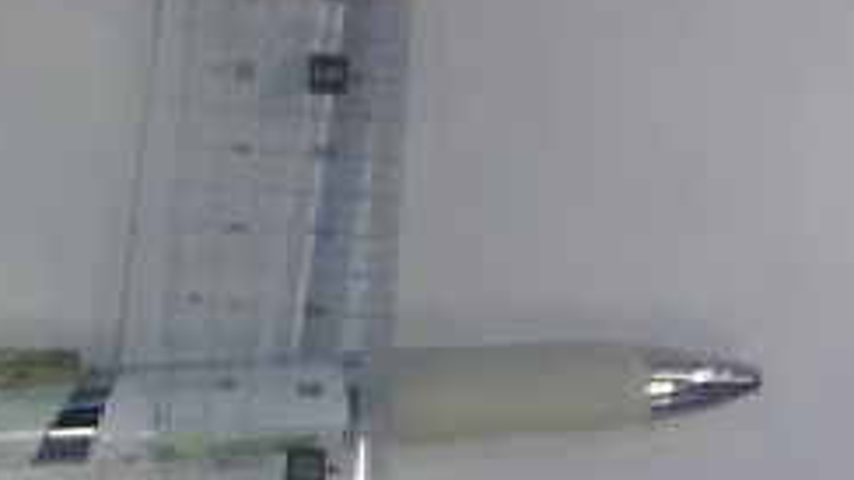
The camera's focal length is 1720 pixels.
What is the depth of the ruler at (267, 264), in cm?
22.7
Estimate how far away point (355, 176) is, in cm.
22.6
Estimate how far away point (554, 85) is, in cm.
22.7
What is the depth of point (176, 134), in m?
0.223
